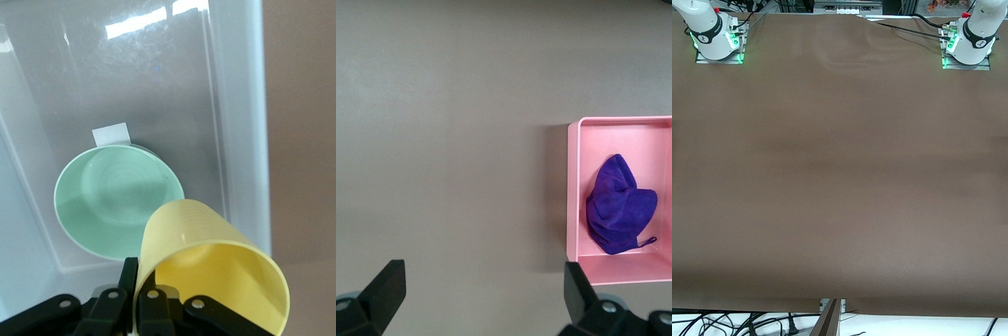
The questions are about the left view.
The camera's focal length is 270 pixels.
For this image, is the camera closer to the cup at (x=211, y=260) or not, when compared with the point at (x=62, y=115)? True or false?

true

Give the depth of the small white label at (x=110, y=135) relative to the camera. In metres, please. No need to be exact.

0.27 metres

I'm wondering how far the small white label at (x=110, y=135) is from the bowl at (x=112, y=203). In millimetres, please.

77 millimetres

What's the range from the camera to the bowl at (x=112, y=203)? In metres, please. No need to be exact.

0.30 metres

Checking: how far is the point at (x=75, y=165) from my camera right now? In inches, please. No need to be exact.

10 inches

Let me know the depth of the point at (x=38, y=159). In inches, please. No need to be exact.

11 inches

